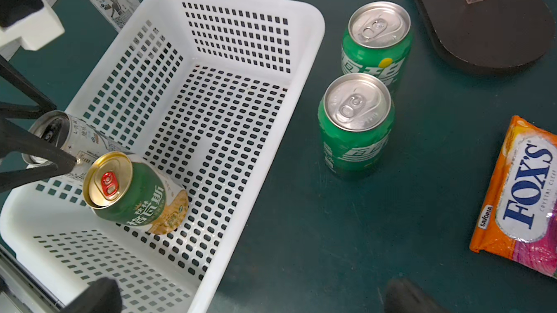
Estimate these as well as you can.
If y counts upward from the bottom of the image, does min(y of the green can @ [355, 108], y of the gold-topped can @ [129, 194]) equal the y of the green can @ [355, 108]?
no

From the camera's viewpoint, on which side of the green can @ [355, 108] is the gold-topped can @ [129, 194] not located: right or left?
right

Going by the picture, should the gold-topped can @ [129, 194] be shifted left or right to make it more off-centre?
left

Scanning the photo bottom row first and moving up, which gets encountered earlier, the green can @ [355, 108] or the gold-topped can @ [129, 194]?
the gold-topped can

